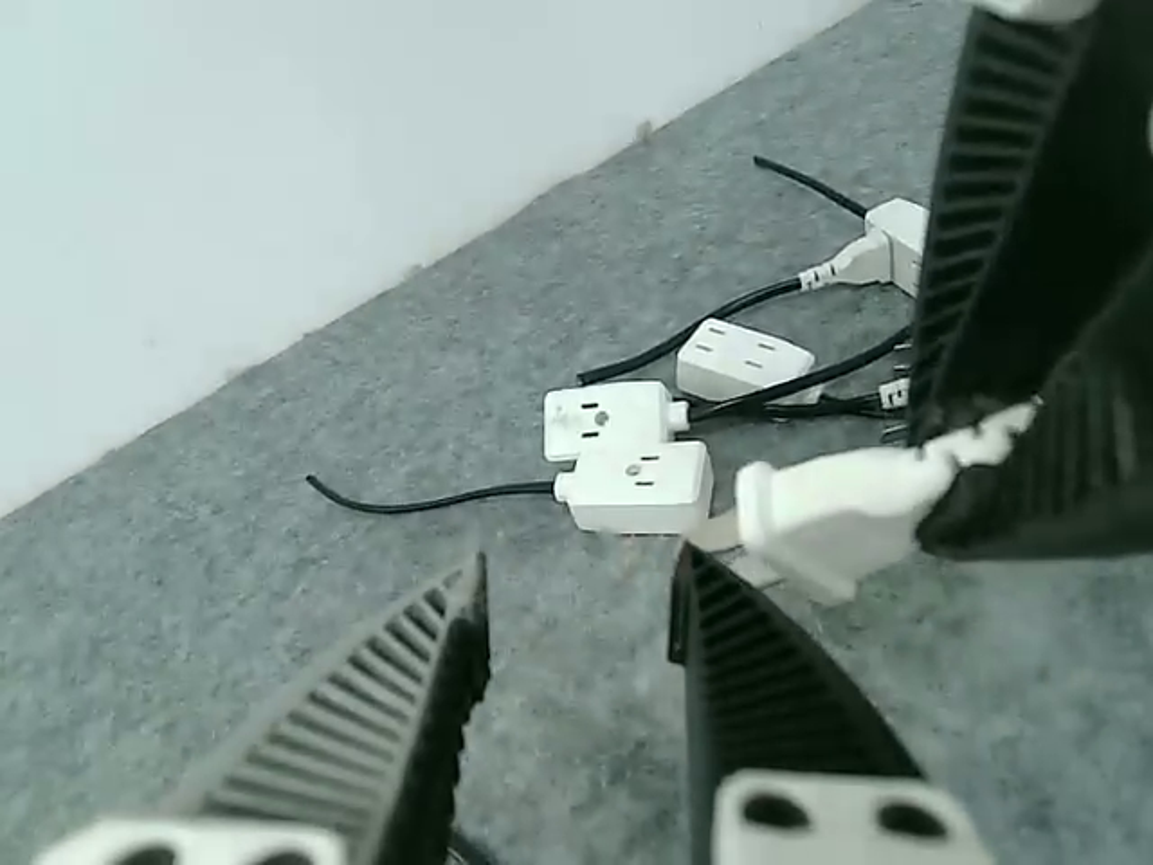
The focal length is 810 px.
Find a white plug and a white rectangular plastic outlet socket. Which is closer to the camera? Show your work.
White plug: at (622, 491), depth ≈ 28.4 cm
White rectangular plastic outlet socket: at (726, 361), depth ≈ 31.5 cm
Compare the depths: 28.4 < 31.5
Answer: white plug
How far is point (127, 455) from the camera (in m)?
0.421
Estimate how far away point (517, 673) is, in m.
0.262
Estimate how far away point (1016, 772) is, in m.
0.202
